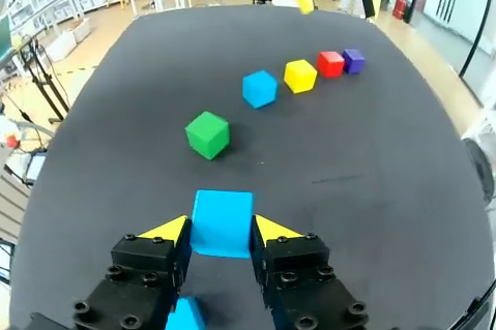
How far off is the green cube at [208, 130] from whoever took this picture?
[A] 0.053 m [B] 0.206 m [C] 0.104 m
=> B
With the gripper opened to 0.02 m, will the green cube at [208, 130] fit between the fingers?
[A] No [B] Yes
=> A
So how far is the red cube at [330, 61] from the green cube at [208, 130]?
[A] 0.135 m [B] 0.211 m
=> B
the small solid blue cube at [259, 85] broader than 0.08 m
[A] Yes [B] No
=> B
